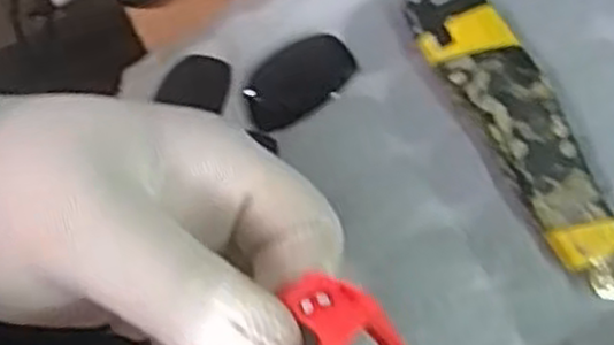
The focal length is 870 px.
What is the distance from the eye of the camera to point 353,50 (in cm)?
41.3

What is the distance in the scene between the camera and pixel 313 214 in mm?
231

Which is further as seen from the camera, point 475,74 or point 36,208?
point 475,74

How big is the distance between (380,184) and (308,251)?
17.6 centimetres

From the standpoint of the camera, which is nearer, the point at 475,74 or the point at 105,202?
the point at 105,202

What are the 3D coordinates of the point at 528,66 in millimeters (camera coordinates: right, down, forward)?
(100, -48, 399)

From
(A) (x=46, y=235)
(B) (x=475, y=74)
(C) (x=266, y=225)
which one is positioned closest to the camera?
(A) (x=46, y=235)

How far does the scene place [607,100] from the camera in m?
0.41

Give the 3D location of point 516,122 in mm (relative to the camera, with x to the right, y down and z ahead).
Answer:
(93, -22, 392)

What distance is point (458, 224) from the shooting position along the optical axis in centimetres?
39.9

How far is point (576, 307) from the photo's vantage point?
39.9cm

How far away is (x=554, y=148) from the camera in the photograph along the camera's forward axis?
0.39 m

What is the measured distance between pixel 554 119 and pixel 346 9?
108 mm

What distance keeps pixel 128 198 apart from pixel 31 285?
0.03 meters

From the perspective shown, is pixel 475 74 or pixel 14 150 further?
pixel 475 74

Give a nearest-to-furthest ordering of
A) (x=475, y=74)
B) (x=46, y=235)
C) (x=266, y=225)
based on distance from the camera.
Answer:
(x=46, y=235)
(x=266, y=225)
(x=475, y=74)

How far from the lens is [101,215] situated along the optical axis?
20.5cm

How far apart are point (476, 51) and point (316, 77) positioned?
0.242 ft

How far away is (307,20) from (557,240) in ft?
0.50

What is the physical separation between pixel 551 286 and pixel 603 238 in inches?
1.24

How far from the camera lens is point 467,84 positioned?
39.3cm

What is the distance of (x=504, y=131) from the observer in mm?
391

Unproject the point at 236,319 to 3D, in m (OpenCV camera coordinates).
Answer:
(-0.016, 0.033, 0.199)
